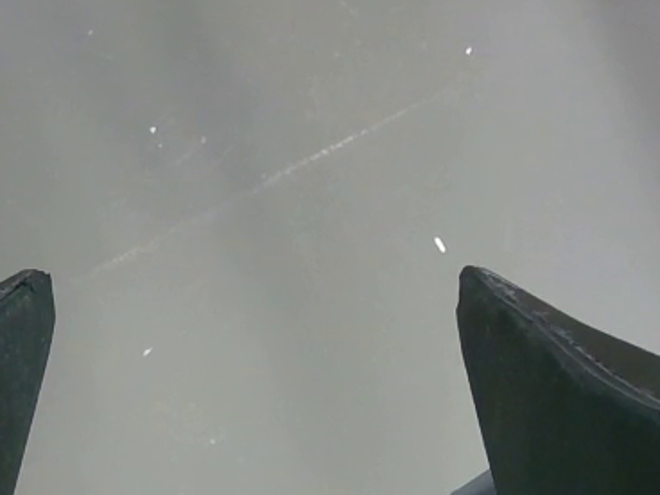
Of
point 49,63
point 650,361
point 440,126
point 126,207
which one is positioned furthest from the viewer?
point 440,126

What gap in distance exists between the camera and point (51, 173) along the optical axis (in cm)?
26.5

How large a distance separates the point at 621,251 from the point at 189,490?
244 mm

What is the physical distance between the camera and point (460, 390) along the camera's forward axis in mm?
355

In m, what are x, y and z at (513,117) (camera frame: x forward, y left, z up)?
(0.339, -0.086, 0.062)

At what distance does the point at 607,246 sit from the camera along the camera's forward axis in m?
0.373

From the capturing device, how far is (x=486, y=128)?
33.4cm

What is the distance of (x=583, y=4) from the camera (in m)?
0.342

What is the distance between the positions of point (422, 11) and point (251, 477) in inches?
8.77

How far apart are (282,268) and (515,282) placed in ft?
0.395

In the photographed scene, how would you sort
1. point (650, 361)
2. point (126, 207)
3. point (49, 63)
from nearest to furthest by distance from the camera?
point (650, 361) → point (49, 63) → point (126, 207)

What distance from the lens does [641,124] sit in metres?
0.367

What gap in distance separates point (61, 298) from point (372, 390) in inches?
5.84

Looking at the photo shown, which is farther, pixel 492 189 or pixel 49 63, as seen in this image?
pixel 492 189

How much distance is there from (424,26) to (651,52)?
0.128 m

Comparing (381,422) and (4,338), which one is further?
(381,422)

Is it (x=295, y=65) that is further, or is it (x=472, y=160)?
(x=472, y=160)

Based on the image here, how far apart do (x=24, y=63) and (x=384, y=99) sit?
0.153 m

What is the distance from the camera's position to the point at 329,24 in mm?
297

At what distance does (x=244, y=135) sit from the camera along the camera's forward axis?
292 mm

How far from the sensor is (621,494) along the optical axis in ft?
0.292

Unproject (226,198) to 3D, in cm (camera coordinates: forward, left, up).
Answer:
(29.4, 4.4, 2.1)

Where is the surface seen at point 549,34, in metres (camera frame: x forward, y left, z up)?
(0.338, -0.103, 0.101)
